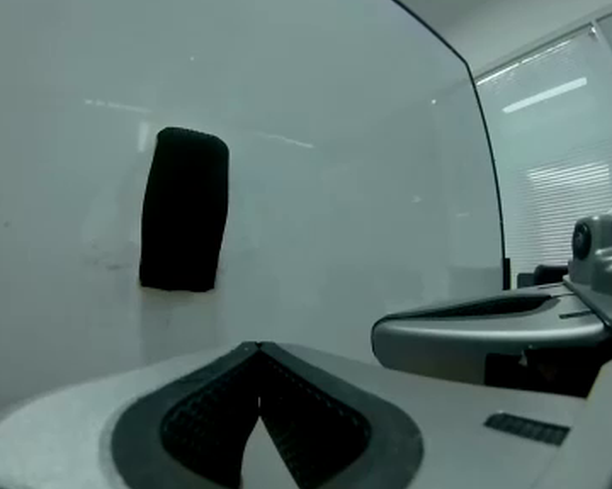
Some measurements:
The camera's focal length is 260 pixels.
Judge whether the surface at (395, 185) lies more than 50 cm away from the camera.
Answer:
no
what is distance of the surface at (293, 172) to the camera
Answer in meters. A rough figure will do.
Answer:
0.23 m from the camera.
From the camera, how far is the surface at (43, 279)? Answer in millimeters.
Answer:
The depth is 116 mm.
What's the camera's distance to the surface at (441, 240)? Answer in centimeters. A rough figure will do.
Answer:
I'd say 39 cm.
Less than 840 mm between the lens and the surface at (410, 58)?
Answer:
yes
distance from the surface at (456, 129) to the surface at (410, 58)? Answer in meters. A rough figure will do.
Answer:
~0.17 m
